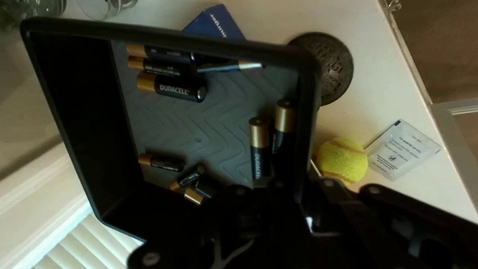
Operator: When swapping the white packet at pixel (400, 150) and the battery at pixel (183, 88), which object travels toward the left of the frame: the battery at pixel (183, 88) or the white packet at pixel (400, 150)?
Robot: the white packet
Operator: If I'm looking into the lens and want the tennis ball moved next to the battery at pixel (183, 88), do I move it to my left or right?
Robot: right
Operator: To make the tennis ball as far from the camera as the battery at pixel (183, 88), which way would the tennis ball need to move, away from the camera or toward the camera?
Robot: toward the camera
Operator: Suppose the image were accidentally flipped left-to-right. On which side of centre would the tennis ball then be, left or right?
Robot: left
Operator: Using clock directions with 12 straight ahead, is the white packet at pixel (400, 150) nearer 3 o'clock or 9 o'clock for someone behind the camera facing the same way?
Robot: 3 o'clock
